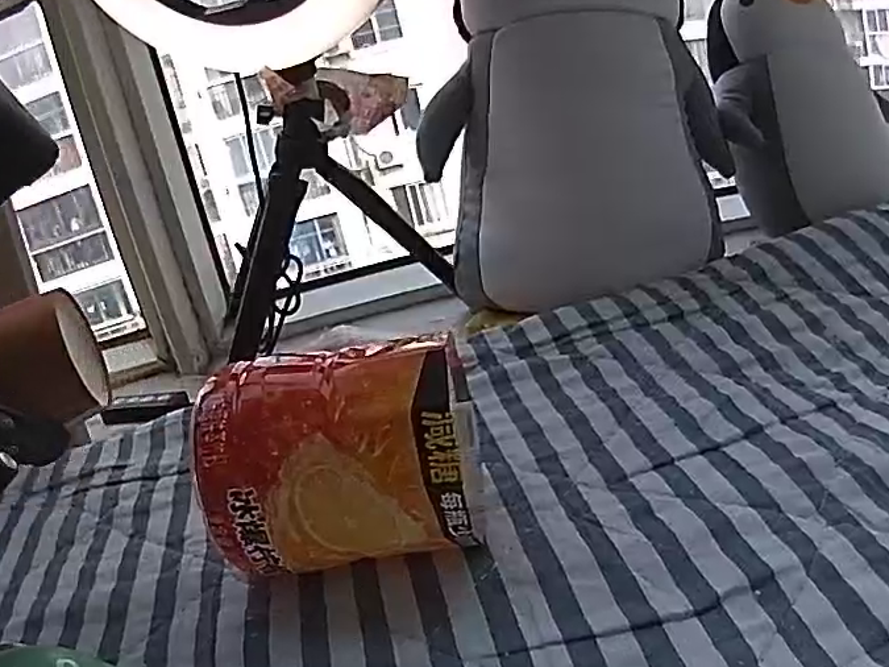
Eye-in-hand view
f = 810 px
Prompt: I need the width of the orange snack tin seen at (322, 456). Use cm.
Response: 9.8 cm, roughly.

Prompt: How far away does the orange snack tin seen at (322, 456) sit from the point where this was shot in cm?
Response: 27.4 cm, roughly.

